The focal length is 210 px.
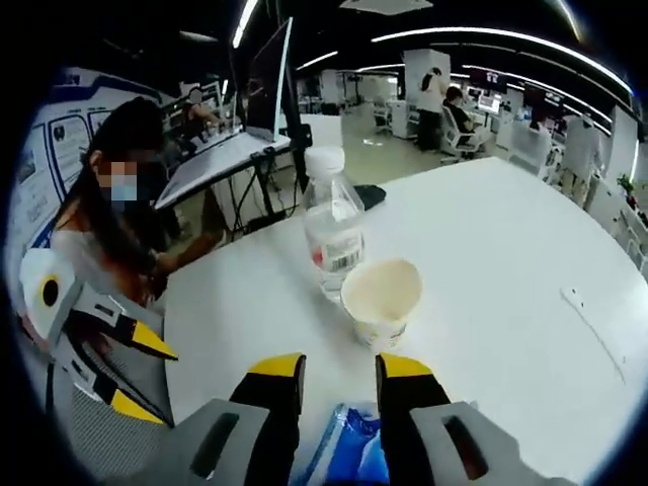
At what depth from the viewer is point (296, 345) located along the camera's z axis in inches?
8.79

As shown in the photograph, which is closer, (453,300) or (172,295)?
(453,300)

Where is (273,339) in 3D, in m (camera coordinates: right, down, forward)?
(-0.072, 0.101, 0.231)

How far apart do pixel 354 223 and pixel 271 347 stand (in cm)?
16.7

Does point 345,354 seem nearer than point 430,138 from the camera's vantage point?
Yes

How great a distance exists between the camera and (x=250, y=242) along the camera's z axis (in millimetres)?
374

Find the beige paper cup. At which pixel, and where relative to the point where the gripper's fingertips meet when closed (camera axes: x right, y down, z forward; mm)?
(381, 297), offset (31, -16, 64)

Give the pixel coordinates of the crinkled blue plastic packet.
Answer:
(349, 446)

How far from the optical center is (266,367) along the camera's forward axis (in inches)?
3.24

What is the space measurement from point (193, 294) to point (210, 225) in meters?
1.972

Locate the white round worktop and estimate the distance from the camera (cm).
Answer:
(506, 274), 25.2 cm

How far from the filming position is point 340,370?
0.198 metres

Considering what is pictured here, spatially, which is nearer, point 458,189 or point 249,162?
point 249,162

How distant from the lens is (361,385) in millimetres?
183

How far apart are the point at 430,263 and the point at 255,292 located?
0.255 m

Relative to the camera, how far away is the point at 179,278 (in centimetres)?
32.5

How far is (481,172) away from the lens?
53.0 centimetres

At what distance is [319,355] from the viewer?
8.36 inches

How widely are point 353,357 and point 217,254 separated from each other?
30.8cm

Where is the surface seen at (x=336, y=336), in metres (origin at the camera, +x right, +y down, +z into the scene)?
(0.002, 0.092, 0.228)
